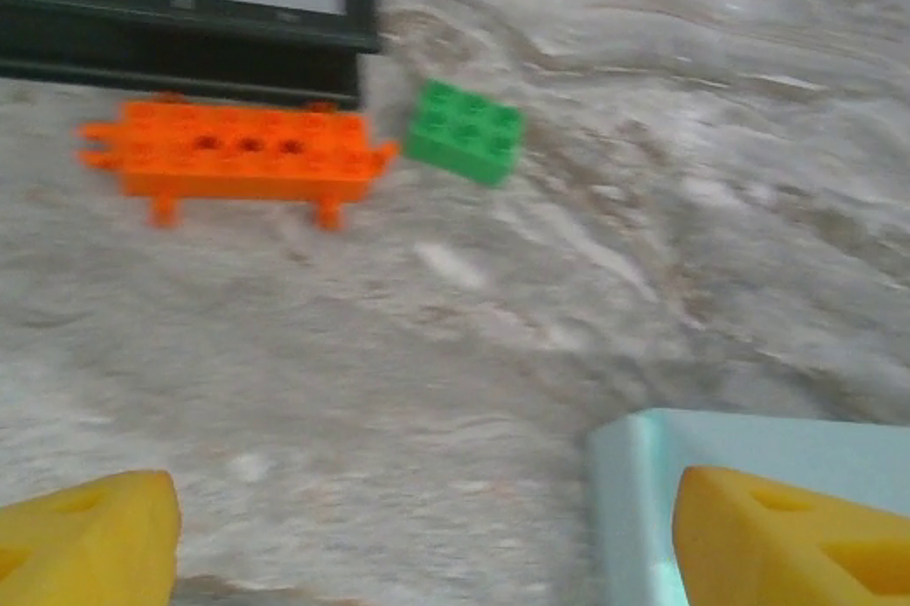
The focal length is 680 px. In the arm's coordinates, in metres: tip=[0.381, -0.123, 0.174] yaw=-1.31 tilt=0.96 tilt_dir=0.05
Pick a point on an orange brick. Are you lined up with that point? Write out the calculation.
Orange brick: pixel (238, 153)
Where the gripper would land if lowered straight down: (289, 569)
Offset right in the image ≈ -0.036 m
Offset up in the image ≈ 0.145 m
Image right, in the arm's axes = (cos(yaw), sin(yaw)) = (cos(-1.31), sin(-1.31)) = (0.258, -0.966)
Image up, in the arm's axes = (-sin(yaw), cos(yaw)) = (0.966, 0.258)
Move = offset right × image right + offset up × image up = -0.036 × (0.258, -0.966) + 0.145 × (0.966, 0.258) = (0.131, 0.072) m
New position = tip + move = (0.381, -0.123) + (0.131, 0.072) = (0.512, -0.051) m
Distance to move = √(0.131² + 0.072²) = 0.149 m
Lined up (within 0.02 m)? 0.149 ≥ 0.02, so no
